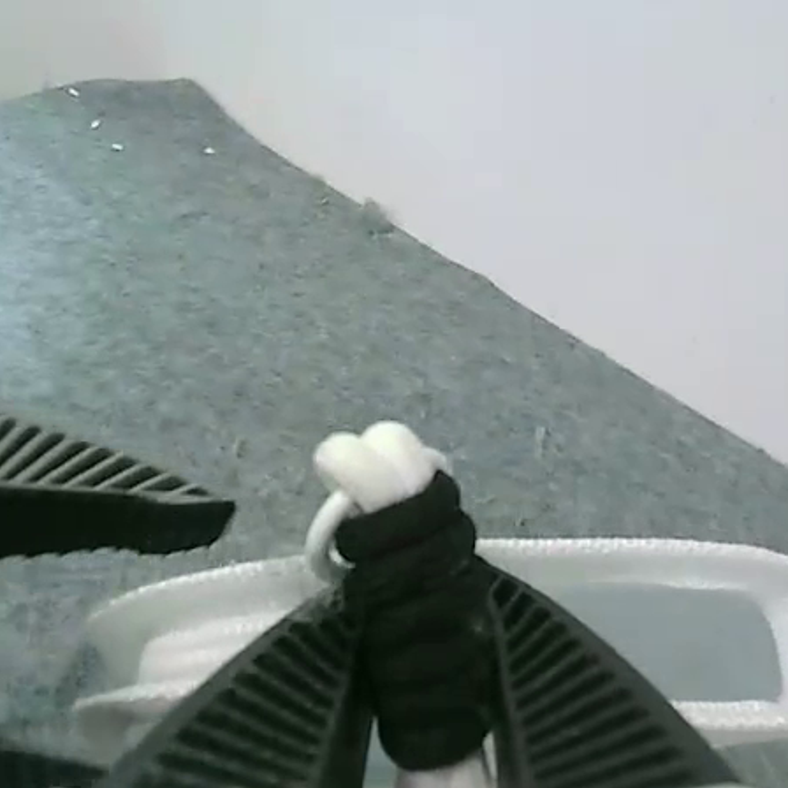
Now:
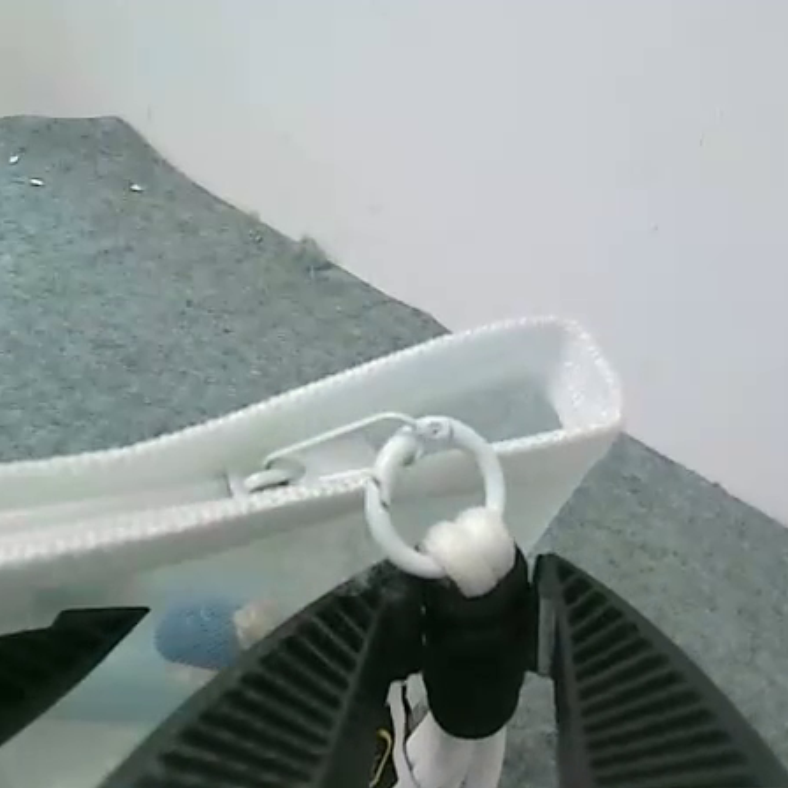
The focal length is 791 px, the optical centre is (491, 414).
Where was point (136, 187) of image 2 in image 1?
[209, 150]
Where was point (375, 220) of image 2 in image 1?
[435, 185]
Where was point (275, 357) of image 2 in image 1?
[342, 321]
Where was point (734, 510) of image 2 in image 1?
[775, 476]
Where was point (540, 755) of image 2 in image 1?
hidden
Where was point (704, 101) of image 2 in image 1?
[762, 75]
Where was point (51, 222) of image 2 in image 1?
[133, 187]
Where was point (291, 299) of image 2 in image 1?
[355, 263]
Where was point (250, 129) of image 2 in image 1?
[317, 93]
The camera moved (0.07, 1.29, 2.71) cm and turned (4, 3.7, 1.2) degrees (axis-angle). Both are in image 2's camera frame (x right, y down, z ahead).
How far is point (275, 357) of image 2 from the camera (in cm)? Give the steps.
Same point in image 1: (342, 321)
Lens distortion: small
Without the rotation = (342, 321) rotated by (-4, -3.7, -1.2) degrees = (288, 379)
Disparity in y = 379 - 357 = 22 px
Pixels from centre = 379 - 414 = -35 px
Depth = (focal length * move down - pixels from centre * move ahead) / disparity = (791 * 1.29 - (-35) * 2.71) / 22 = (1020.39 - (-94.85)) / 22 = 1115.24 / 22 = 50.7 cm
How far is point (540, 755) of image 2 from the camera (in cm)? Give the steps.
Same point in image 1: hidden, so can't triangulate
Depth ≈ 33.6 cm
